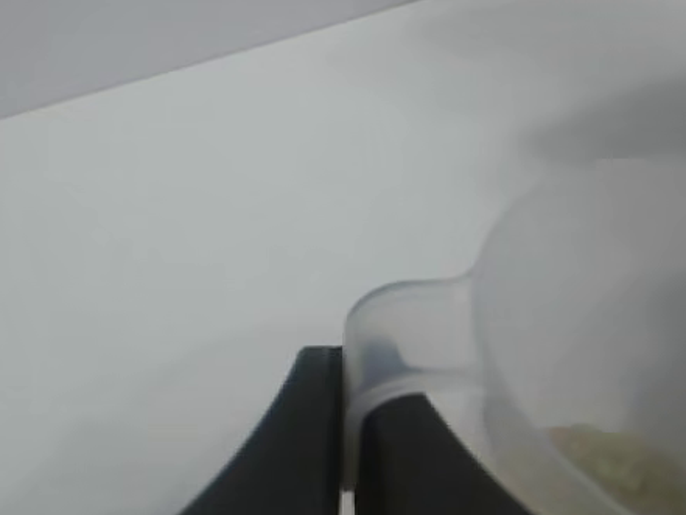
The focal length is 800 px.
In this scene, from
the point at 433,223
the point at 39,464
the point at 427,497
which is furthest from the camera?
the point at 433,223

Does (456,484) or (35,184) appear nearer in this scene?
(456,484)

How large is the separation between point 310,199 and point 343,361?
160mm

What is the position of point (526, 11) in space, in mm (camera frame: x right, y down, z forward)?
(81, -108, 343)

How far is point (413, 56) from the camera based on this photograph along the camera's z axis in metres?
0.32

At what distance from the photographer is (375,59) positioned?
12.80 inches

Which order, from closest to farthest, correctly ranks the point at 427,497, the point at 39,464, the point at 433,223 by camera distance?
the point at 427,497, the point at 39,464, the point at 433,223

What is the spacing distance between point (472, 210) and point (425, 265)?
0.03 metres

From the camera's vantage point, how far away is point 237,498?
0.08m

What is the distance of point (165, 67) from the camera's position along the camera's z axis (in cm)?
33.3

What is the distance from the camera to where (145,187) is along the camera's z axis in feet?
0.92

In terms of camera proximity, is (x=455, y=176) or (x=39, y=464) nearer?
(x=39, y=464)

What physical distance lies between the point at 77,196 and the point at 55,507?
0.384ft

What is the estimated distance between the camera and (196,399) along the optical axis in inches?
8.52

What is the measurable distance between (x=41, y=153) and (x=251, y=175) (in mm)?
84

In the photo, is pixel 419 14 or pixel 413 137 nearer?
pixel 413 137

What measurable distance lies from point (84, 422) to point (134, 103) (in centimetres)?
14.9

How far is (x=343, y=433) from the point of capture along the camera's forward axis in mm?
103

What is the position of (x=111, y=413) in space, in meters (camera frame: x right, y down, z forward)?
(-0.062, 0.042, 0.216)

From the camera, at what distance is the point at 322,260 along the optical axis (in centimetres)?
24.6

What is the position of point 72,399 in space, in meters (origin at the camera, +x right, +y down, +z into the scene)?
(-0.074, 0.039, 0.220)

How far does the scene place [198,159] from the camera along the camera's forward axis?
288 millimetres

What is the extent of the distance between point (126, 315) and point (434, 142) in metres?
0.12
